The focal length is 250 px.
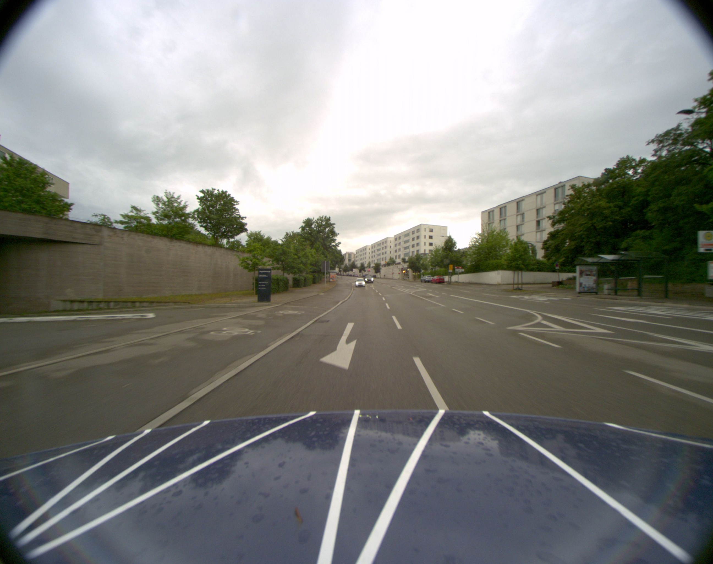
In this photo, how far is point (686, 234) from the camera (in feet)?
57.4

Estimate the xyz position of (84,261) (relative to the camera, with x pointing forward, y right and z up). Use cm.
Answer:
(1597, -1741, 148)

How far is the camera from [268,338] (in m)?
7.29

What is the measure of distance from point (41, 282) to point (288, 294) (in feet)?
51.1

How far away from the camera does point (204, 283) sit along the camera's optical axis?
76.2ft

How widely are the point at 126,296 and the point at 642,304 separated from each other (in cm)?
3158

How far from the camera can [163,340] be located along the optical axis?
22.1 feet

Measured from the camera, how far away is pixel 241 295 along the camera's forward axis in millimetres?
22848

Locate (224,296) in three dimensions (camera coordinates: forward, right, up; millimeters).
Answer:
(21920, -11682, -992)

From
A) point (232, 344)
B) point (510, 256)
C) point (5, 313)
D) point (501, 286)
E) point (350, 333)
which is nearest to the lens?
point (232, 344)

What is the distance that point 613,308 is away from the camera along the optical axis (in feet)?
40.7

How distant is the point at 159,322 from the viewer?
31.5ft

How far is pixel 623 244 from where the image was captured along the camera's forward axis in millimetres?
21962

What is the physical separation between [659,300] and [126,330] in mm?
24752

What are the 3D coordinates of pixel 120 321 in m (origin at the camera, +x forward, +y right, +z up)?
(9.57, -9.09, -1.40)

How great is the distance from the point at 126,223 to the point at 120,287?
12.3 metres

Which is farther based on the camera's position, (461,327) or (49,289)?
(49,289)

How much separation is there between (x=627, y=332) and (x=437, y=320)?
212 inches

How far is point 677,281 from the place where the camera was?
17.9 meters

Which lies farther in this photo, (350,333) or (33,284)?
(33,284)

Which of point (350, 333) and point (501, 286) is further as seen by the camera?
point (501, 286)

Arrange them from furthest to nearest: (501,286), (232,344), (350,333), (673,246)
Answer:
1. (501,286)
2. (673,246)
3. (350,333)
4. (232,344)

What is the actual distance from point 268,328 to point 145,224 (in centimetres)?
2793
